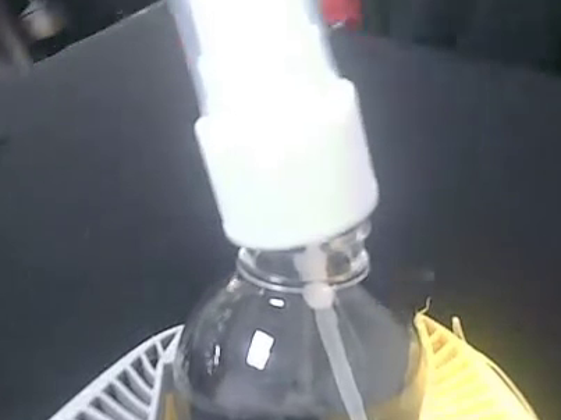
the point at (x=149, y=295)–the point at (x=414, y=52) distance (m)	0.28
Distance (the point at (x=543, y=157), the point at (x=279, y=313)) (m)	0.30
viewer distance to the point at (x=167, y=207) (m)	0.33
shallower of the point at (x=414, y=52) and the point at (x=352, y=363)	point at (x=352, y=363)
